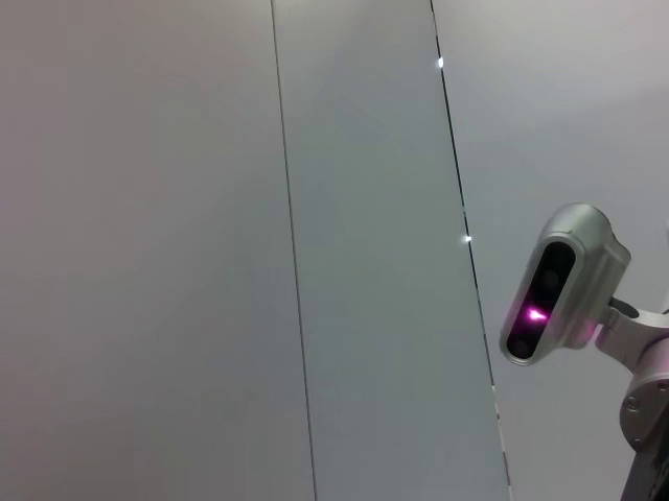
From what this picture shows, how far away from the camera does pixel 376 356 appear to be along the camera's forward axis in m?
0.73

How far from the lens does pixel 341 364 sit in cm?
67.7

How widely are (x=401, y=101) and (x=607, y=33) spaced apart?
10.43 inches

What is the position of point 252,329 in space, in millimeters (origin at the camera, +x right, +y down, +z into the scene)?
(-69, 70, 587)

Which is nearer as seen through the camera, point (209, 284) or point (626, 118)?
point (209, 284)

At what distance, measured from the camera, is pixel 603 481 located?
2.710 feet

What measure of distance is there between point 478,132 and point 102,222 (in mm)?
600

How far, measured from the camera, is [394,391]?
2.425ft

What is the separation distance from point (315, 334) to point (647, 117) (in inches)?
18.19

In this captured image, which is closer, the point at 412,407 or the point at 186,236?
the point at 186,236

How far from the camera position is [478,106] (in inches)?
36.19

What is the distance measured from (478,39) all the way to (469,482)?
2.000 ft

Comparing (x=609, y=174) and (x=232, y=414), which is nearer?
(x=232, y=414)

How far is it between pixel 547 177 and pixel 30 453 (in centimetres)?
67.9

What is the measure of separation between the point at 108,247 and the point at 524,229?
0.58 metres

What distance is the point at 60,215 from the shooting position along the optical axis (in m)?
0.47

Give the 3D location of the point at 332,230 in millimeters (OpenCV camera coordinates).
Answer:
(6, -26, 716)

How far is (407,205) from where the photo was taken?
0.84 metres

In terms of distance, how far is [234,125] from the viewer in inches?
24.77

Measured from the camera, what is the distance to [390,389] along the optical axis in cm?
73.3

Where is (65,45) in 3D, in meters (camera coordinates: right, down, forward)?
(-0.205, -0.163, 0.503)
